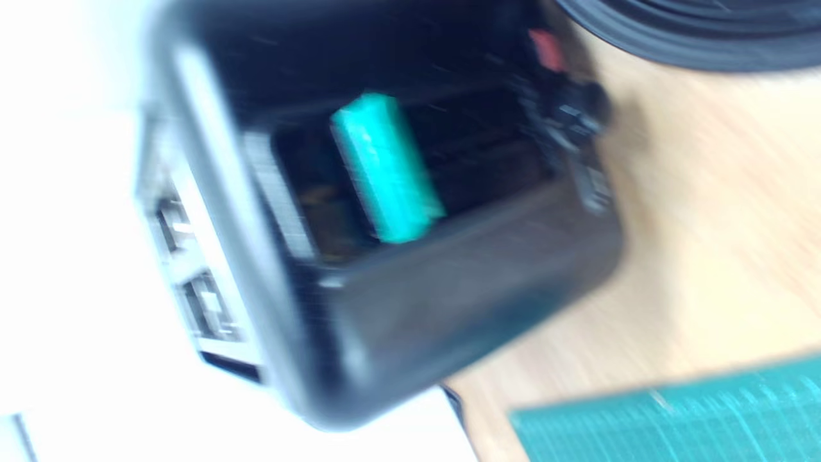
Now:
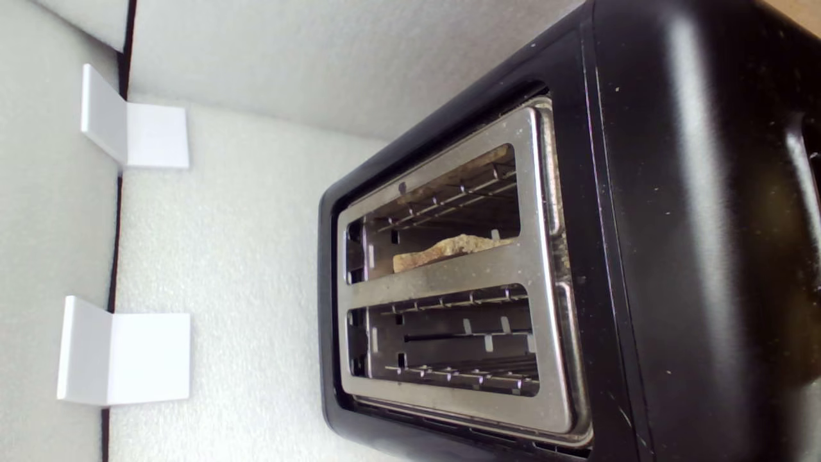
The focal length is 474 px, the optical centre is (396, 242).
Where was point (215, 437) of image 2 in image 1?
[126, 397]
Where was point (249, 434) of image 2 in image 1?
[155, 387]
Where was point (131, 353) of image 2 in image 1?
[33, 356]
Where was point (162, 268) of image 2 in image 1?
[38, 281]
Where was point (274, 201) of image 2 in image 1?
[122, 191]
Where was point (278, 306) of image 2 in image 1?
[151, 282]
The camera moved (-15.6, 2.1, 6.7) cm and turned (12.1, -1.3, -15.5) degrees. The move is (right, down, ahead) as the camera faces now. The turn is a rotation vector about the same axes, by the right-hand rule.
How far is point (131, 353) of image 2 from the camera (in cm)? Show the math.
Match in image 1: (33, 356)
Lens distortion: small
Without the rotation = (33, 356) rotated by (-12.1, 1.3, 15.5) degrees = (0, 357)
Parallax in x = 0 - 131 = -131 px
Pixels from centre = 0 - 396 = -396 px
Depth = (focal length * move right - pixels from centre * move ahead) / parallax = (474 * (-15.6) - (-396) * 6.7) / (-131) = (-7394.4 - (-2653.2)) / (-131) = -4741.2 / (-131) = 36.2 cm
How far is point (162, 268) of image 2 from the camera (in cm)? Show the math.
Match in image 1: (38, 281)
Lens distortion: small
Without the rotation = (38, 281) rotated by (-12.1, 1.3, 15.5) degrees = (37, 284)
Parallax in x = 37 - 162 = -125 px
Pixels from centre = 37 - 396 = -359 px
Depth = (focal length * move right - pixels from centre * move ahead) / parallax = (474 * (-15.6) - (-359) * 6.7) / (-125) = (-7394.4 - (-2405.3)) / (-125) = -4989.1 / (-125) = 39.9 cm
